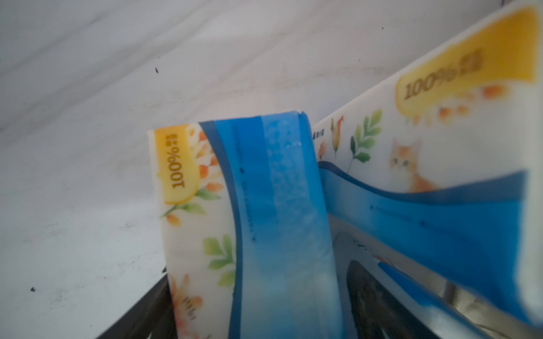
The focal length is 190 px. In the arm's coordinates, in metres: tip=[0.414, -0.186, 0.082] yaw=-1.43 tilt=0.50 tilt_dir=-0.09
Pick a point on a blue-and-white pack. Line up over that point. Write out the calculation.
Blue-and-white pack: at (265, 219)
Where the gripper would land: (269, 272)
Error right in the image ≈ -0.005 m
Error up in the image ≈ 0.031 m
Image right, in the arm's axes = (cos(yaw), sin(yaw)) = (cos(-1.43), sin(-1.43)) = (0.140, -0.990)
Image up, in the arm's axes = (-sin(yaw), cos(yaw)) = (0.990, 0.140)
Move = error right · image right + error up · image up = -0.005 · (0.140, -0.990) + 0.031 · (0.990, 0.140) = (0.030, 0.009) m
Goal = tip + move = (0.414, -0.186) + (0.030, 0.009) = (0.444, -0.177) m
Distance to move = √(0.030² + 0.009²) = 0.031 m
Lined up already (within 0.02 m)? 0.031 ≥ 0.02, so no
